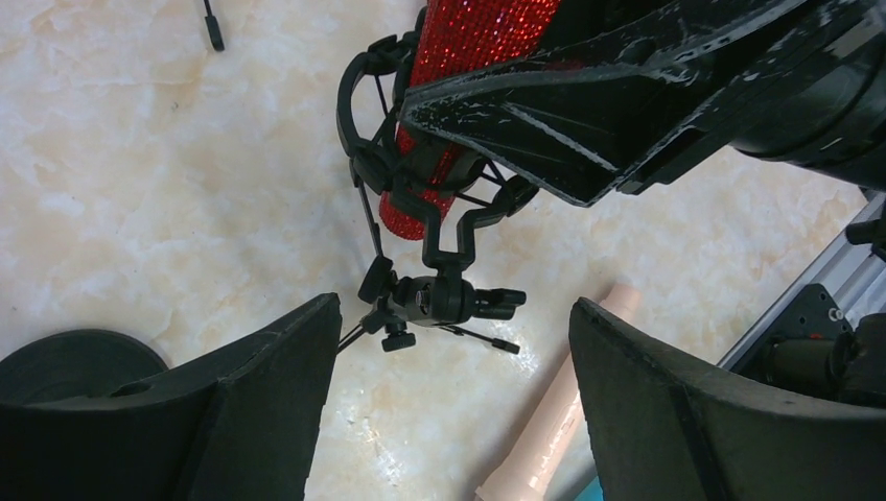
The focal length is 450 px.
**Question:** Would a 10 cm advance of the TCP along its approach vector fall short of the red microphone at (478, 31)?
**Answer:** no

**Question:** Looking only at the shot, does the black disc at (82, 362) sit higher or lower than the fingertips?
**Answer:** lower

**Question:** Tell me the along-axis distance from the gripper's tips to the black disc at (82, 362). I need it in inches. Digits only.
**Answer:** 1.7

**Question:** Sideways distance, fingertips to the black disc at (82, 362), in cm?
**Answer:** left: 22.8

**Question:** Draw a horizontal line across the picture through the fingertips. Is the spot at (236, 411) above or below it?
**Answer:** below

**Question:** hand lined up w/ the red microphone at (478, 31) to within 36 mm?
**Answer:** no

